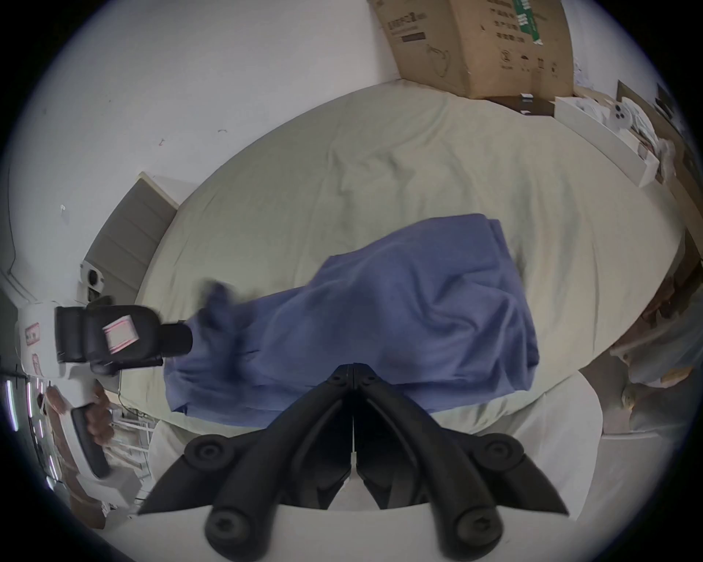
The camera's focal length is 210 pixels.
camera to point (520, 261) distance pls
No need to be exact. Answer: 15 cm
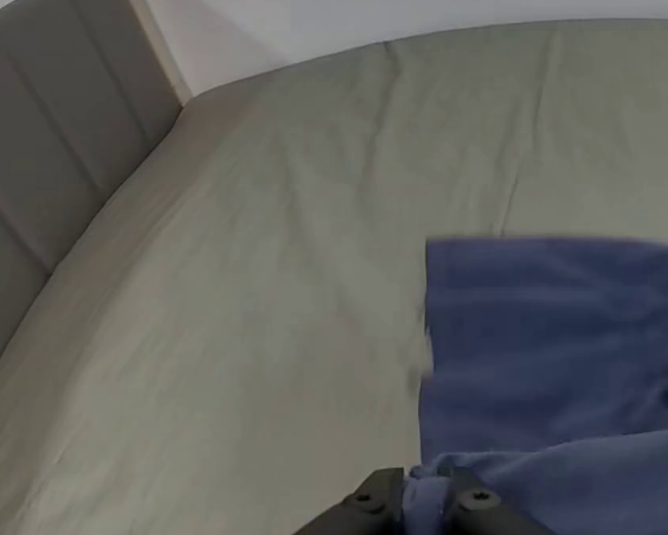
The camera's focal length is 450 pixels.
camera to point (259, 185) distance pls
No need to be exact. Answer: 51 cm
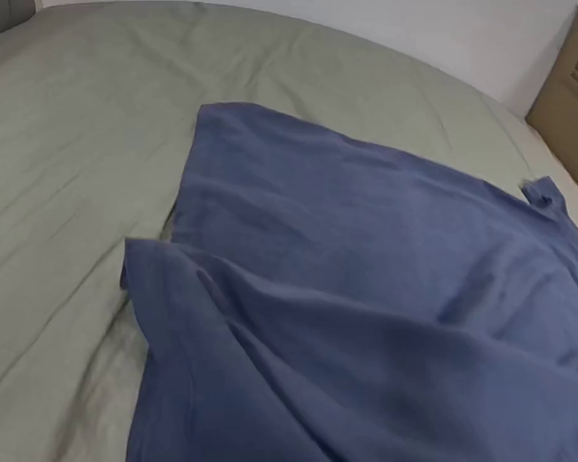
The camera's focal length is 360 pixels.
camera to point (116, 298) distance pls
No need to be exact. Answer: 17 cm
